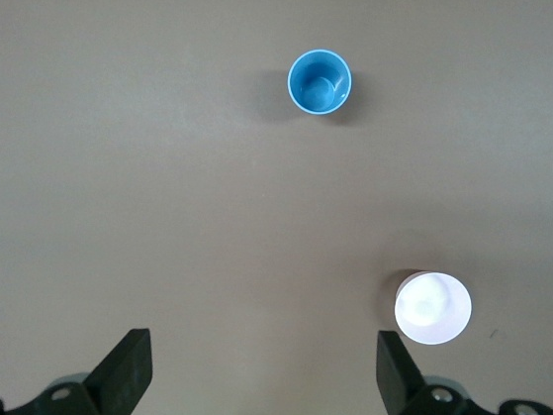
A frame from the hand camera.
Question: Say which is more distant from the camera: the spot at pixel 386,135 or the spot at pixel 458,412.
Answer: spot at pixel 386,135

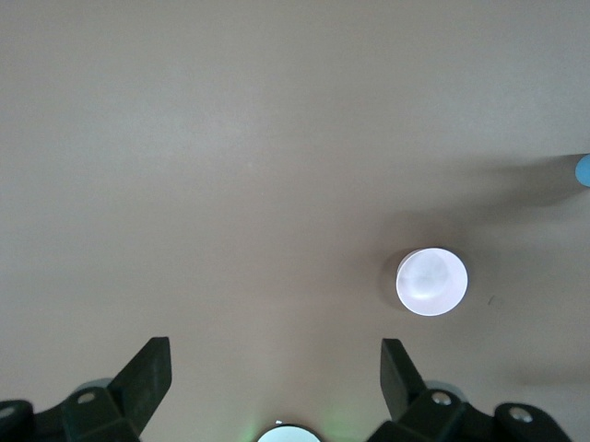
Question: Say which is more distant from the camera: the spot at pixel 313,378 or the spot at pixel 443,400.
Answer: spot at pixel 313,378

